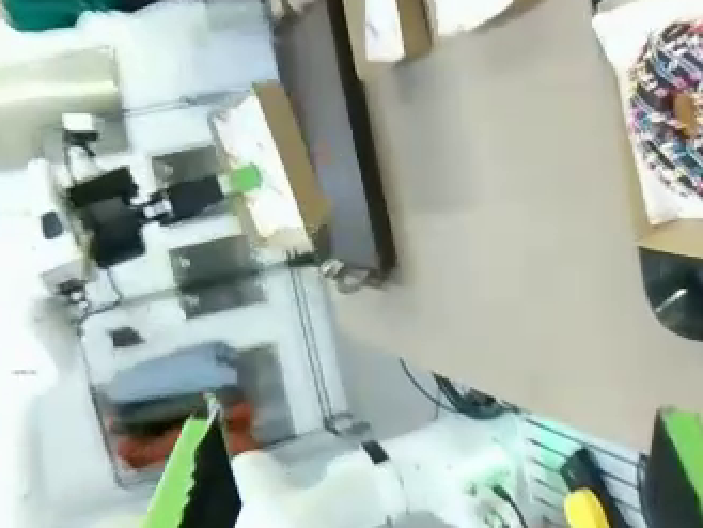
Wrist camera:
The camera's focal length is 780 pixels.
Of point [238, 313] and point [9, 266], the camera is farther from point [238, 313].
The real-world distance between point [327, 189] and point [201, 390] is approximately 3.19 m.
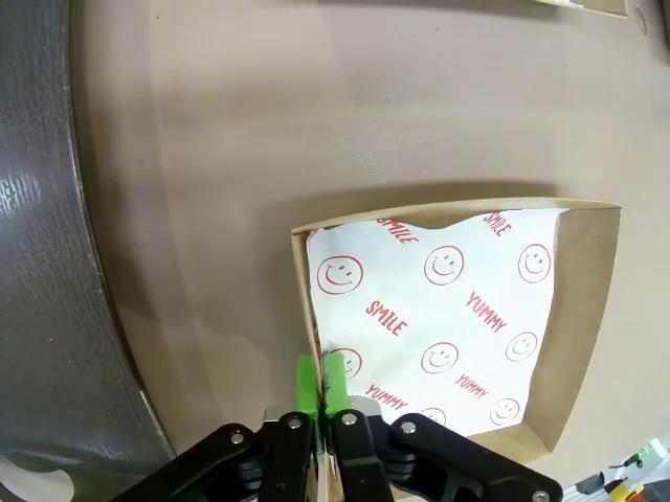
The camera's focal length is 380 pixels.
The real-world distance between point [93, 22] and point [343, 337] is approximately 0.17 m.
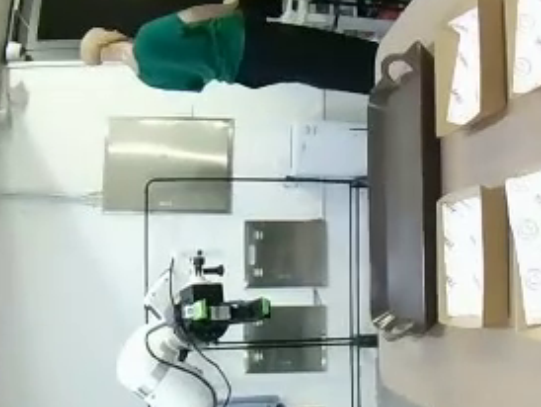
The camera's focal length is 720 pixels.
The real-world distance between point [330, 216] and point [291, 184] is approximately 0.31 m.
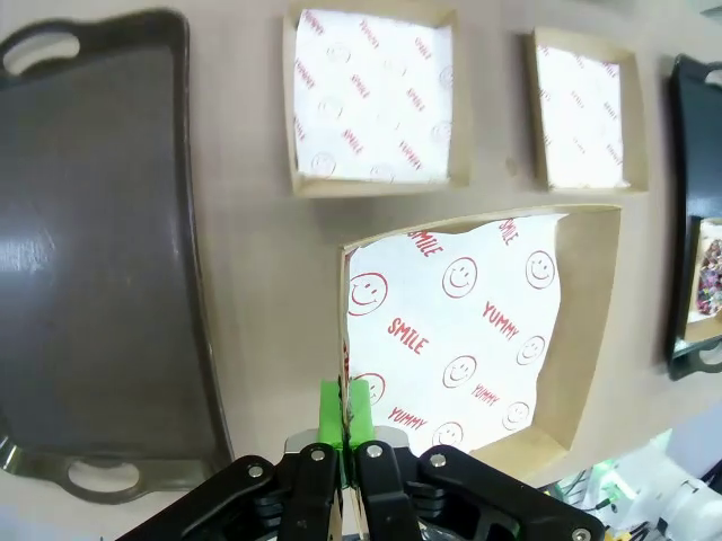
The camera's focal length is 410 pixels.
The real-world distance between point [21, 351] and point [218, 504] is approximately 0.33 m.
